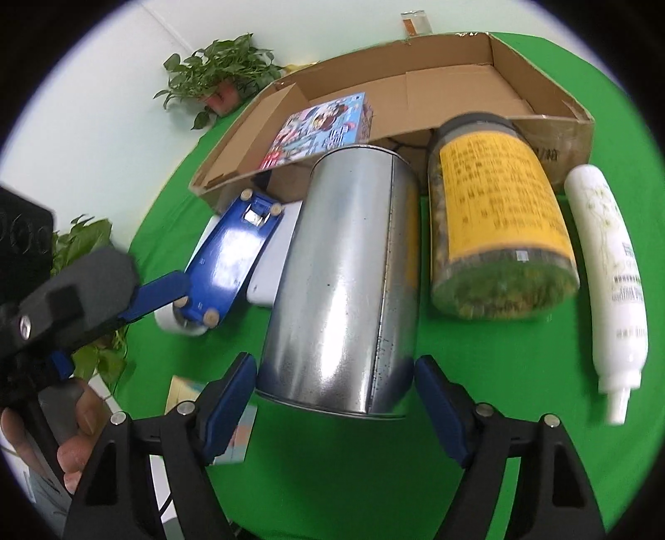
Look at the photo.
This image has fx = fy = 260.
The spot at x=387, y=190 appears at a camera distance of 155 mm.
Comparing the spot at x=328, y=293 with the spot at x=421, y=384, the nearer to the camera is the spot at x=421, y=384.
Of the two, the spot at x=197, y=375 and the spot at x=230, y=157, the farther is the spot at x=230, y=157.
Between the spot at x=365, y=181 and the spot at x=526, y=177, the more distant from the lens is the spot at x=365, y=181.
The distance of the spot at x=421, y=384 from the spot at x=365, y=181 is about 124 mm.
